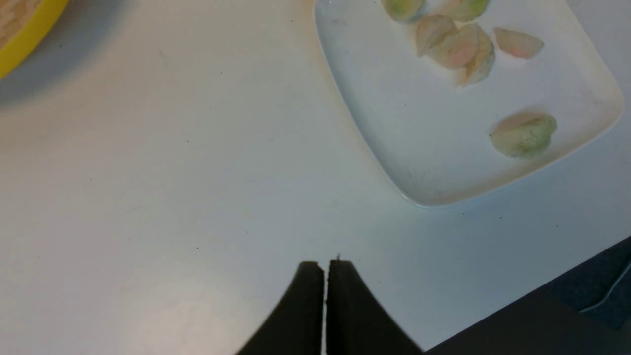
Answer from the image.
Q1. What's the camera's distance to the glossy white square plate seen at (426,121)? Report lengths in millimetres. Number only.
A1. 409

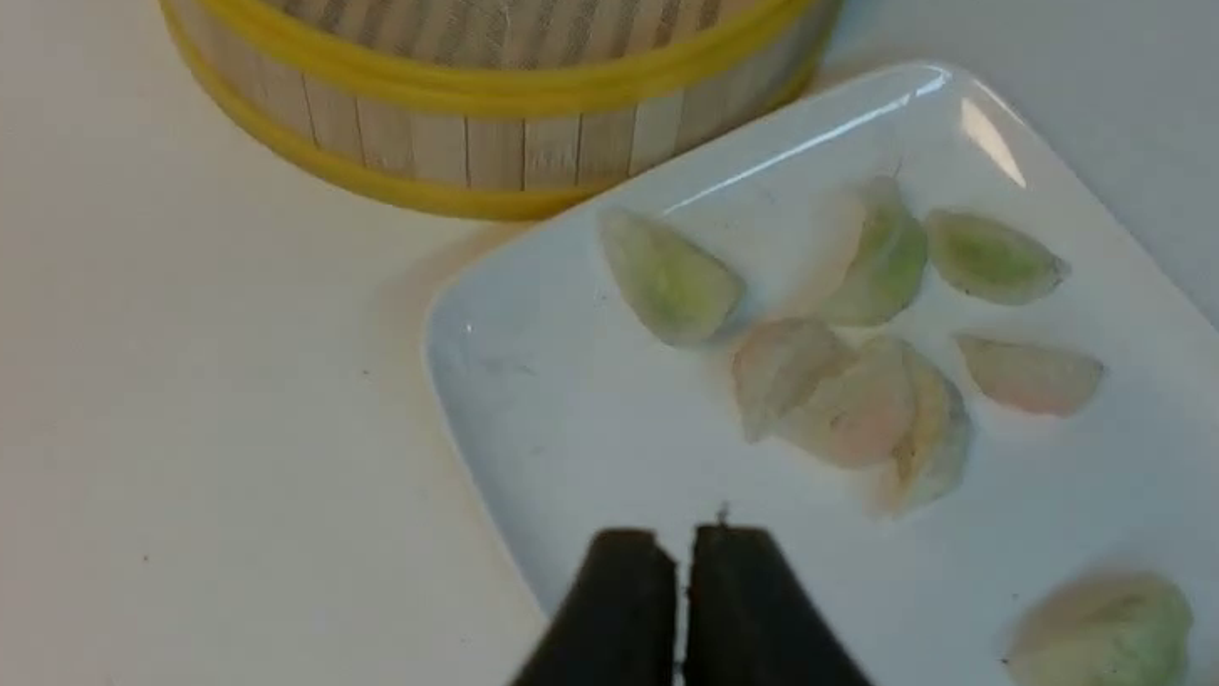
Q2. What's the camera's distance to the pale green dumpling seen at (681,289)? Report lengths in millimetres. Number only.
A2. 485

